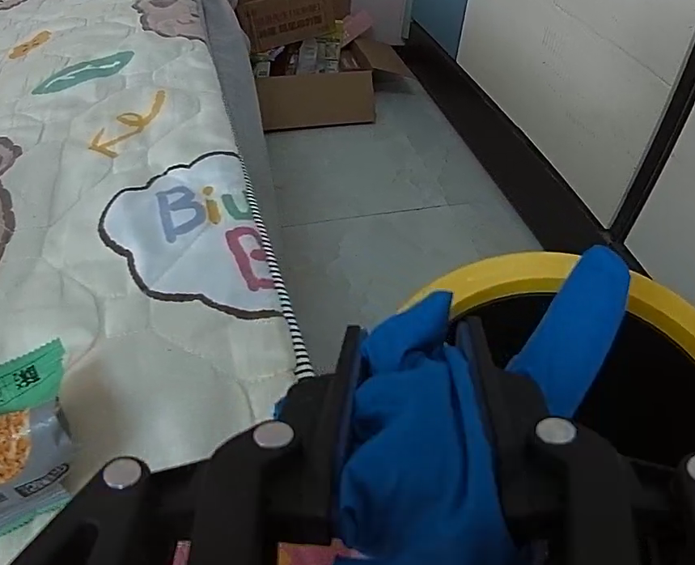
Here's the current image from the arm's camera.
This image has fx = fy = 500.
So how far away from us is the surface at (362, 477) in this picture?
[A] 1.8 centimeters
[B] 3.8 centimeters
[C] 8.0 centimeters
[C] 8.0 centimeters
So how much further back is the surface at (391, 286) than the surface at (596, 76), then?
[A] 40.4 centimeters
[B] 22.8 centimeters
[B] 22.8 centimeters
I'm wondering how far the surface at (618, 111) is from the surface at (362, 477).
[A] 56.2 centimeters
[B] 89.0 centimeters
[B] 89.0 centimeters
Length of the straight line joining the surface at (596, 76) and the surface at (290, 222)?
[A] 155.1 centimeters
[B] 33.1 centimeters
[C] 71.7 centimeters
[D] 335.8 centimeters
[C] 71.7 centimeters
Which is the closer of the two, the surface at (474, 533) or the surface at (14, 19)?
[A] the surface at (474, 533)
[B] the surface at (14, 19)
[A] the surface at (474, 533)
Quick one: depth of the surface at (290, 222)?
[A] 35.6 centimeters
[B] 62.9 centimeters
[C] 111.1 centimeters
[C] 111.1 centimeters
